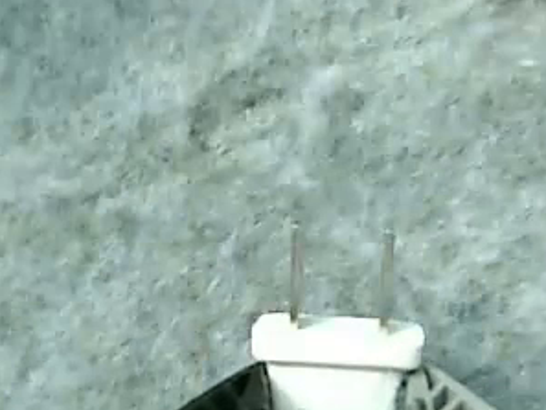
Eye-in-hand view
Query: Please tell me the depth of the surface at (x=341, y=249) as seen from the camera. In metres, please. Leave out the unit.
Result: 0.145
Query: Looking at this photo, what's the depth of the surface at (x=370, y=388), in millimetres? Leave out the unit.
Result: 118
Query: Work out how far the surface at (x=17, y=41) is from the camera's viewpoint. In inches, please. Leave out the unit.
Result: 6.0
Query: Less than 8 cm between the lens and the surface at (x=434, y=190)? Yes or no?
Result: No
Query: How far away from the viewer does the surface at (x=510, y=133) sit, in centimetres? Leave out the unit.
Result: 14.4
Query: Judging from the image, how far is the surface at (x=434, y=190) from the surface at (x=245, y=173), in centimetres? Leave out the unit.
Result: 3.3
